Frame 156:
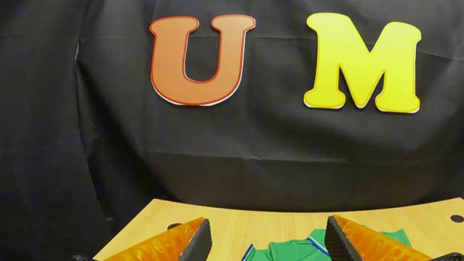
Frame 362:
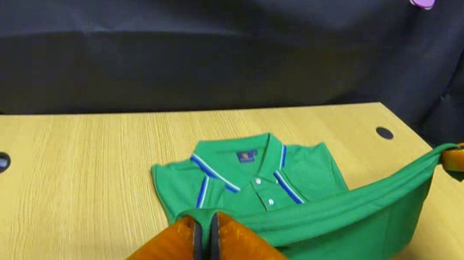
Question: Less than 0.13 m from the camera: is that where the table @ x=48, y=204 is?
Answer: Nope

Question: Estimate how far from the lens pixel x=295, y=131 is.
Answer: Roughly 0.560 m from the viewpoint.

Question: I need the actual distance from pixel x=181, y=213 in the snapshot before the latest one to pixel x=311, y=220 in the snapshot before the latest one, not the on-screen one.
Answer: Around 0.361 m.

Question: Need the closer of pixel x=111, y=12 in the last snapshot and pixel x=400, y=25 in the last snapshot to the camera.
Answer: Going with pixel x=111, y=12 in the last snapshot.

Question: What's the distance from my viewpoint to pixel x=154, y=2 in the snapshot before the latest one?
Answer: 0.619 m.

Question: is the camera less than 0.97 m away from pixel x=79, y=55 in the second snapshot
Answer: Yep

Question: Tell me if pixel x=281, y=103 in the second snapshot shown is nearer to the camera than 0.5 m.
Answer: Nope

